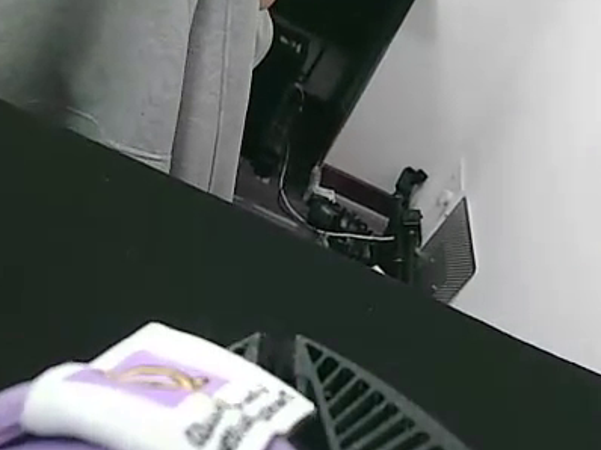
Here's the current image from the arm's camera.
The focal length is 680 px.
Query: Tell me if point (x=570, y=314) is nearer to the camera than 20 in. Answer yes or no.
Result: no
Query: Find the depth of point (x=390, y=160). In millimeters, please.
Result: about 1963 mm
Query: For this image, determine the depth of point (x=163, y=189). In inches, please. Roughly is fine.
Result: about 22 in
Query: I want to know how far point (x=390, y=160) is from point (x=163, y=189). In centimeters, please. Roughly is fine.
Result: about 146 cm
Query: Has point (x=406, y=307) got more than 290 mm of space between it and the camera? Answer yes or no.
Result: yes
